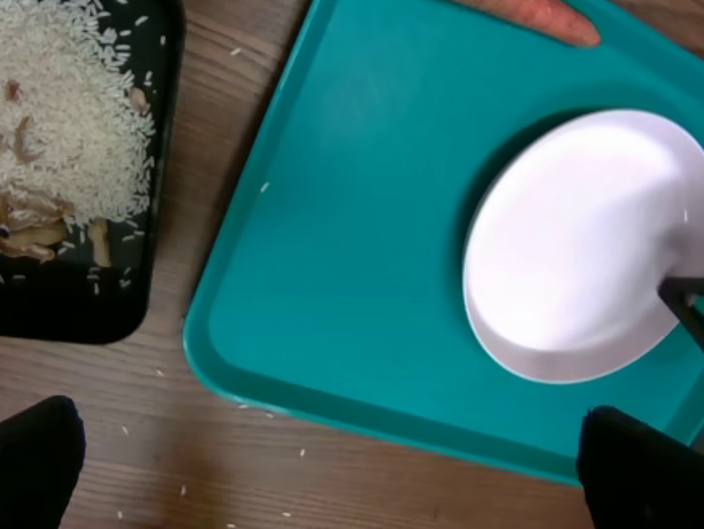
If the robot was trying to centre the round white plate at (597, 221), did its aim overshoot to the right?
A) yes
B) no
B
To get the round white plate at (597, 221) more centred, should the arm rotate the camera a bit left?
A) no
B) yes
A
